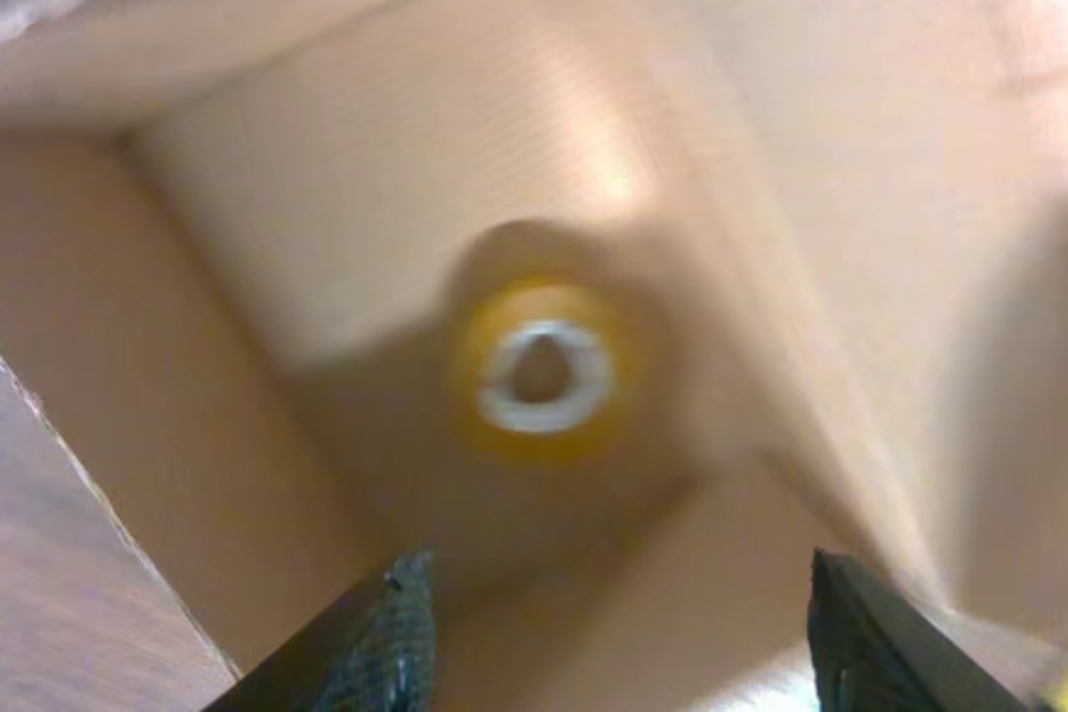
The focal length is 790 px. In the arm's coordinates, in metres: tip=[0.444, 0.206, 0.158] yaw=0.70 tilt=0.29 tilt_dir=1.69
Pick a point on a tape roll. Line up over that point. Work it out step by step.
Tape roll: pixel (542, 349)
Where the gripper would land: (546, 322)
Error right in the picture ≈ -0.001 m
Error up in the picture ≈ -0.010 m
Picture right, in the arm's axes = (cos(yaw), sin(yaw)) = (cos(0.70), sin(0.70)) = (0.765, 0.644)
Picture up, in the arm's axes = (-sin(yaw), cos(yaw)) = (-0.644, 0.765)
Move = error right × picture right + error up × picture up = -0.001 × (0.765, 0.644) + (-0.010) × (-0.644, 0.765) = (0.006, -0.008) m
Target = tip + move = (0.444, 0.206) + (0.006, -0.008) = (0.450, 0.198) m
Distance to move = √(0.006² + (-0.008)²) = 0.010 m
Lined up to begin with (within 0.02 m)? 0.010 < 0.02, so yes
